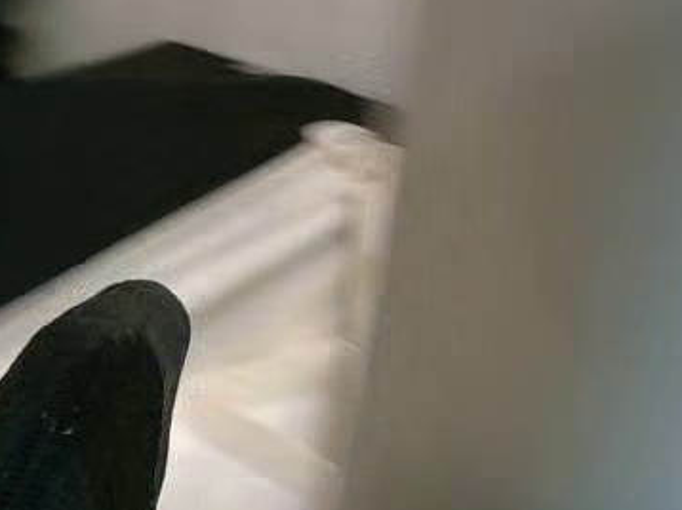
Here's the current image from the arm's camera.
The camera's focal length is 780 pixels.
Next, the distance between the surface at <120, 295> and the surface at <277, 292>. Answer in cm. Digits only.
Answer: 41.2
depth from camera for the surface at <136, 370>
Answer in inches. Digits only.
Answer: 3.4
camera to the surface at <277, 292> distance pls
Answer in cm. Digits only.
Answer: 50.8
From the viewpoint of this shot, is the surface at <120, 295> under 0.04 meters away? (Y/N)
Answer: N.
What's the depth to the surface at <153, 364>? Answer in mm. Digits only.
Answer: 92
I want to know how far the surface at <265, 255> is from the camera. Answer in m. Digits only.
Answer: 0.526
